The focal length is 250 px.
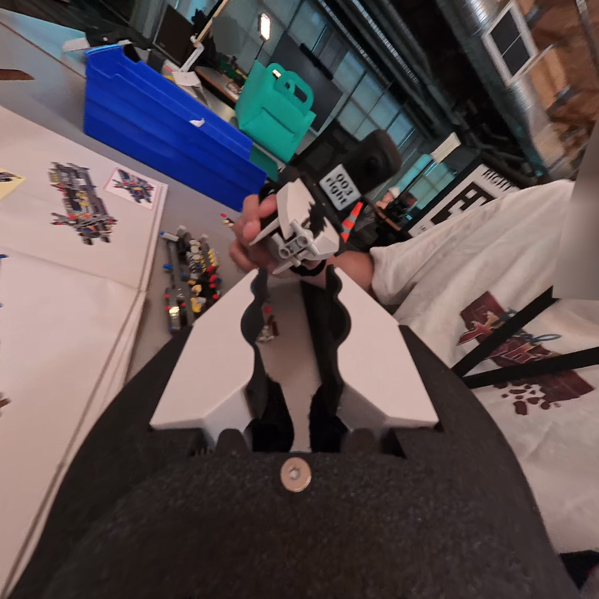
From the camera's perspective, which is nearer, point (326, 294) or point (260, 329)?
point (260, 329)

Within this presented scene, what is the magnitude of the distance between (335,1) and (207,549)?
7.100m

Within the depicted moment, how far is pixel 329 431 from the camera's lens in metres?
0.259

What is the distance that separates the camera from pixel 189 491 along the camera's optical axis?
0.155ft

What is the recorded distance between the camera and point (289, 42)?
4.821 m

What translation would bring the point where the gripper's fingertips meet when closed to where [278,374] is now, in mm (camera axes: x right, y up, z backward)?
(-24, -101, -140)

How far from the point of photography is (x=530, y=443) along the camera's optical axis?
0.259 m

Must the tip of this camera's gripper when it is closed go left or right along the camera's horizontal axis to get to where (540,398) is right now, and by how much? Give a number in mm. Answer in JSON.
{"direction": "right", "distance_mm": 253}

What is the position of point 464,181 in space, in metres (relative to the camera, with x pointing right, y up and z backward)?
(0.496, 0.357, -0.758)

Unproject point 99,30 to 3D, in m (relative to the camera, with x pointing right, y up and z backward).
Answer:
(-0.533, 0.717, -0.669)

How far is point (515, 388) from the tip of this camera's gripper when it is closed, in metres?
0.300

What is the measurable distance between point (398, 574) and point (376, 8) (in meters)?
6.218

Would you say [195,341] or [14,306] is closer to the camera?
[195,341]

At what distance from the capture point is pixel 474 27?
8.776 feet

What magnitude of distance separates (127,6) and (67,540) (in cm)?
748.3

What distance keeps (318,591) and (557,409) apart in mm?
339

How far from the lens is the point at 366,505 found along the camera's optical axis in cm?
4.5

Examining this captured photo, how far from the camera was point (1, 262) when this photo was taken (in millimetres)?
175

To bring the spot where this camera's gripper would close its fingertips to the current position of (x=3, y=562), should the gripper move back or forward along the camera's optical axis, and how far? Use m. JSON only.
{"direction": "back", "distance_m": 0.040}

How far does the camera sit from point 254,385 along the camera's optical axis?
72 millimetres

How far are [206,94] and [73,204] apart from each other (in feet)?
4.803

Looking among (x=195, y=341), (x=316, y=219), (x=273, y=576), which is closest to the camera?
(x=273, y=576)

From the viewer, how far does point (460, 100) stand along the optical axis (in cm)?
454.9

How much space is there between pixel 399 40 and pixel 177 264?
6.087 metres

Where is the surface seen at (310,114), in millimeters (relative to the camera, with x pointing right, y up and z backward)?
(54, 895, -1217)

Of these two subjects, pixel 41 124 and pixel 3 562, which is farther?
pixel 41 124

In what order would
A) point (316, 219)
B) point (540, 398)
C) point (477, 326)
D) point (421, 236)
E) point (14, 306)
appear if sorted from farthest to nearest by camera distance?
1. point (421, 236)
2. point (477, 326)
3. point (540, 398)
4. point (316, 219)
5. point (14, 306)
